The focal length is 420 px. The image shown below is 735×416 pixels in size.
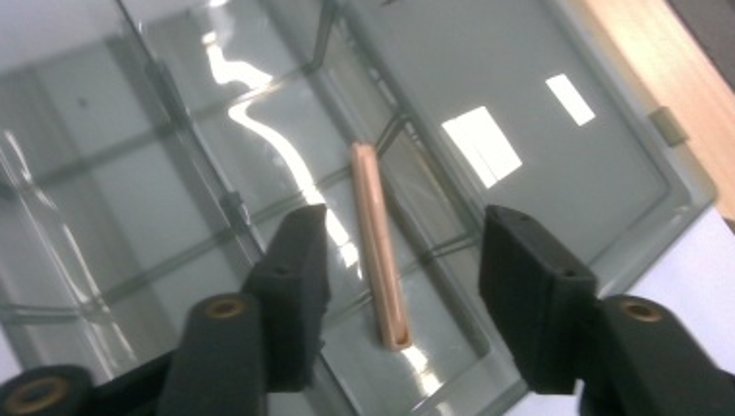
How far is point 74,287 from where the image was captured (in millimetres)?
146

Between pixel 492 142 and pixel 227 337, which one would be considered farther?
pixel 492 142

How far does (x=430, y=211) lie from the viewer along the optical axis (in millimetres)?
170

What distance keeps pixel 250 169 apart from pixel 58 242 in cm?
7.2

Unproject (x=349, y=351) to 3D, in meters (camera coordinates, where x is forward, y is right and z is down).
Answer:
(0.160, -0.007, 0.055)

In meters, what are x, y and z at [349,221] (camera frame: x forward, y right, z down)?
(0.171, -0.007, 0.006)

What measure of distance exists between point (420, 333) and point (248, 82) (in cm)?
12.5

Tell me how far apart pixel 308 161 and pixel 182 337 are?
11.9 centimetres

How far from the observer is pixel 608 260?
0.180m

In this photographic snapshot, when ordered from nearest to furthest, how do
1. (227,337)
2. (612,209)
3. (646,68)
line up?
(227,337)
(612,209)
(646,68)

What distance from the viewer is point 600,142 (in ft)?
0.676

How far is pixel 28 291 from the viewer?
143 mm

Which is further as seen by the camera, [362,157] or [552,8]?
[552,8]

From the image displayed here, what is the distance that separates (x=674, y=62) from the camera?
10.26 inches

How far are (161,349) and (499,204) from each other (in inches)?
5.79

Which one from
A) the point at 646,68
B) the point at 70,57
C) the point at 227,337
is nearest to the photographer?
the point at 227,337

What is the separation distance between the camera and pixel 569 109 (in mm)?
207

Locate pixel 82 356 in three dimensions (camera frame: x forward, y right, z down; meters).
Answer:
(0.142, -0.097, 0.051)

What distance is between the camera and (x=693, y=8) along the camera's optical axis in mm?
1284

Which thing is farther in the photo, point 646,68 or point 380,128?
point 646,68

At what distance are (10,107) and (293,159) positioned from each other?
4.13 inches

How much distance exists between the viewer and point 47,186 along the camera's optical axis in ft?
0.496

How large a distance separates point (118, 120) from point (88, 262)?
0.055m
